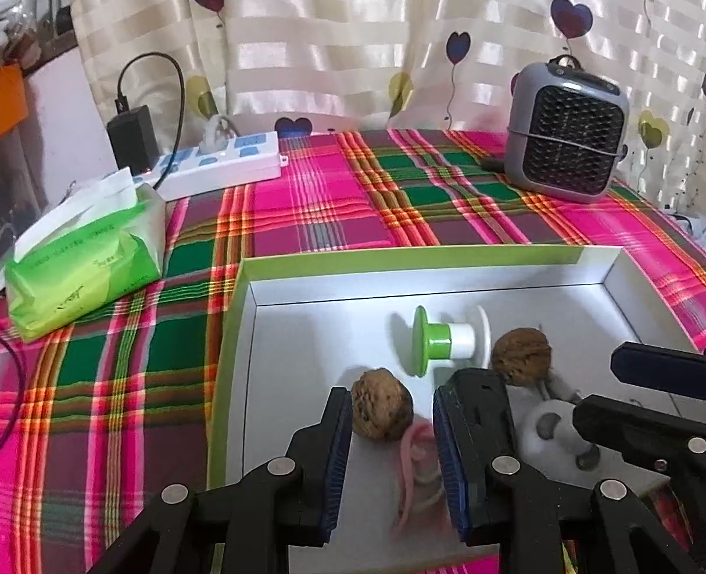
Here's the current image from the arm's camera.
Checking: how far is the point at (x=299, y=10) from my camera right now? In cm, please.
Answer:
29.0
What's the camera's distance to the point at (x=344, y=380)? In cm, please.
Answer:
16.6
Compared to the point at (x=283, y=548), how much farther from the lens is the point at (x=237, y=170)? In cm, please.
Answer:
25.4
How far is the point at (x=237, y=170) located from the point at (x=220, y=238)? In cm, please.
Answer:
9.2
